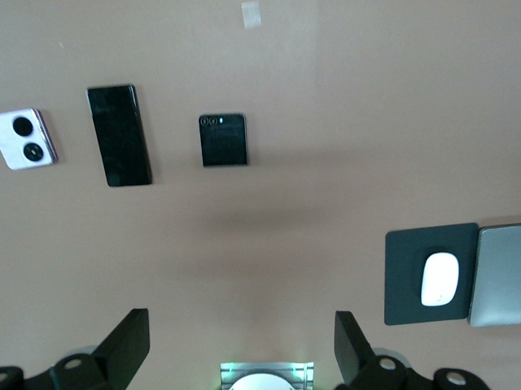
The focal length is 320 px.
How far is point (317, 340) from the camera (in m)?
0.634
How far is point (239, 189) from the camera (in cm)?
52.9
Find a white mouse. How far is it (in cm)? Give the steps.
Pixel: (442, 266)
Edges: (423, 277), (457, 282)
Size in the image = sqrt((457 - 423)**2 + (282 - 277)**2) = 34 px
Physical size ~ 6.3 cm
Depth = focal length * physical size / size in the image = 320 * 6.3 / 34 = 59.3 cm
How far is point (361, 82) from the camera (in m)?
0.470
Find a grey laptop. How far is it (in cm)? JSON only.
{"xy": [496, 296], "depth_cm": 58.4}
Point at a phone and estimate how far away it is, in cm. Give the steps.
Pixel: (115, 109)
Edges: (110, 86), (129, 185)
Size in the image = sqrt((129 - 110)**2 + (185 - 86)**2) = 101 px
Physical size ~ 15.5 cm
Depth = focal length * physical size / size in the image = 320 * 15.5 / 101 = 49.1 cm
